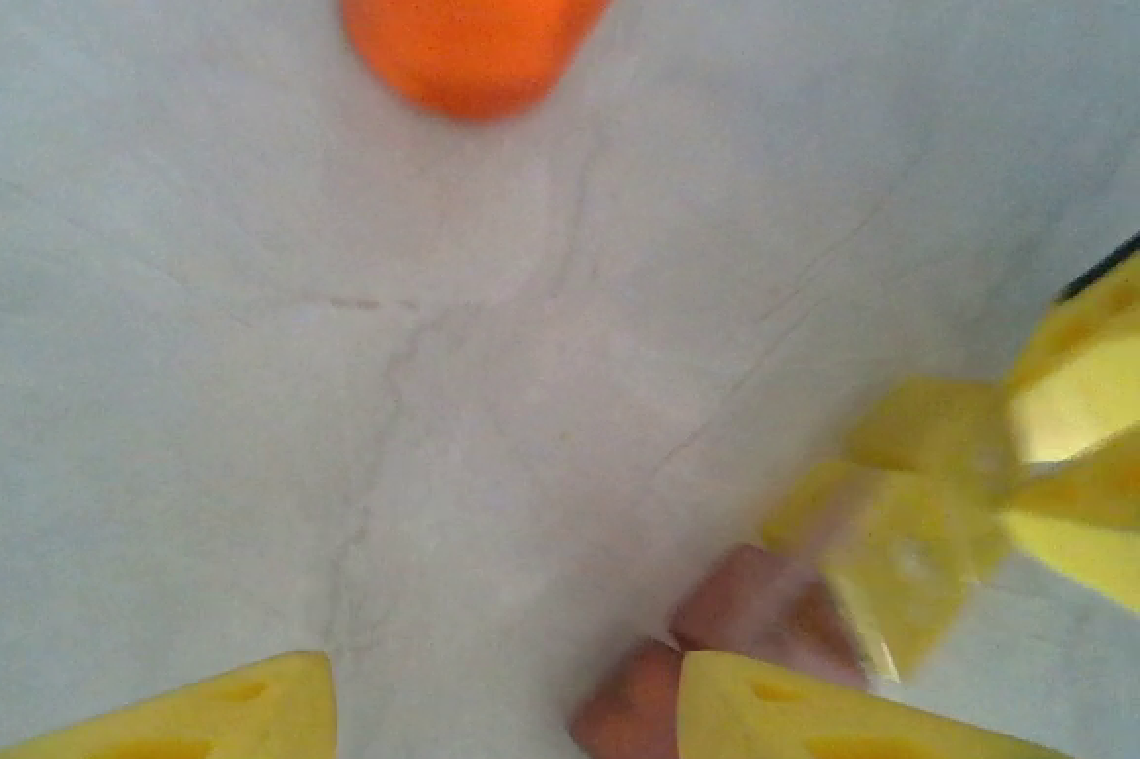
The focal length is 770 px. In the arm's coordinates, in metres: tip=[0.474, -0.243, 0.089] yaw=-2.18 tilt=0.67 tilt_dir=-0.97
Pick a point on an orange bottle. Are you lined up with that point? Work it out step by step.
Orange bottle: at (469, 18)
Where the gripper would land if it went straight down: (418, 631)
Gap right in the picture ~ 0.000 m
Gap up in the picture ~ 0.106 m
Picture right, in the arm's axes = (cos(yaw), sin(yaw)) = (cos(-2.18), sin(-2.18)) = (-0.572, -0.820)
Picture up, in the arm's axes = (-sin(yaw), cos(yaw)) = (0.820, -0.572)
Move = gap right * picture right + gap up * picture up = 0.000 * (-0.572, -0.820) + 0.106 * (0.820, -0.572) = (0.087, -0.061) m
New position = tip + move = (0.474, -0.243) + (0.087, -0.061) = (0.561, -0.304) m
Length of the move = sqrt(0.087**2 + (-0.061)**2) = 0.106 m
Lined up (within 0.02 m)? 0.106 >= 0.02, so no
